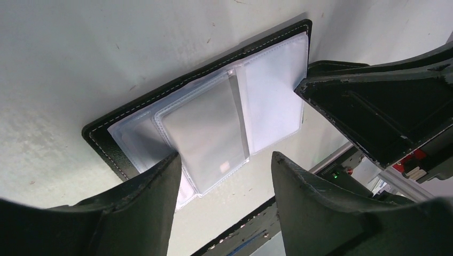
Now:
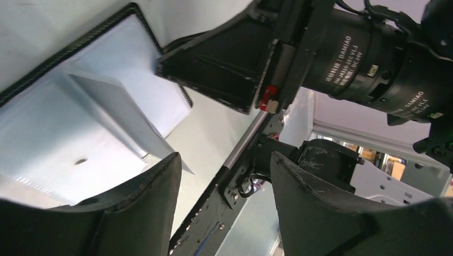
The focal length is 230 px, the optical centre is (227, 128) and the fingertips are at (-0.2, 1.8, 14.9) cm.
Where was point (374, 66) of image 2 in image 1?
out of view
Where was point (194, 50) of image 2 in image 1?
[350, 85]
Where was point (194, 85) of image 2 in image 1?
[333, 117]
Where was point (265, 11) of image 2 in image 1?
out of view
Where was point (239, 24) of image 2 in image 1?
[424, 81]
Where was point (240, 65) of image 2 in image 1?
[398, 120]
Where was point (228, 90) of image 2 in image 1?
[368, 137]
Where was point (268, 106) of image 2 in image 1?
[412, 171]
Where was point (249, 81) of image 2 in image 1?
[402, 140]
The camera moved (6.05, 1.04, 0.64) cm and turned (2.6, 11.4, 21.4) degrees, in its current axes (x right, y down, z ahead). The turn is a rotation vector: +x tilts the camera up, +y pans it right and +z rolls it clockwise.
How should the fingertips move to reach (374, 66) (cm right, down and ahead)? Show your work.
Match in image 1: out of view, so can't triangulate
Depth ≈ 14.3 cm
Right of the camera = (x - centre x) · depth / focal length = (374 - 227) · 14.3 / 230 = 9.1 cm
Down from the camera = (y - centre y) · depth / focal length = (66 - 128) · 14.3 / 230 = -3.9 cm
Offset = (right, down, depth) - fingertips = (9.1, -3.9, 14.3) - (-0.2, 1.8, 14.9) = (9.3, -5.7, -0.6) cm
Between the fingers? no
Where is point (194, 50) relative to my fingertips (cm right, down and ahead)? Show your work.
Match in image 1: (350, 85)
Lens distortion: small
Without the rotation = (350, 85) rotated by (-2.6, -11.4, -21.4) degrees = (277, 68)
Parallax in x = 277 - 194 = 83 px
Pixels from centre = 277 - 227 = 50 px
Depth = (focal length · move right - pixels from centre · move ahead) / parallax = (230 · 6.05 - 50 · 0.64) / 83 = (1391.5 - 32) / 83 = 1359.5 / 83 = 16.4 cm
Right of the camera = (x - centre x) · depth / focal length = (194 - 227) · 16.4 / 230 = -2.4 cm
Down from the camera = (y - centre y) · depth / focal length = (50 - 128) · 16.4 / 230 = -5.6 cm
Offset = (right, down, depth) - fingertips = (-2.4, -5.6, 16.4) - (-0.2, 1.8, 14.9) = (-2.2, -7.4, 1.5) cm
Between the fingers? no
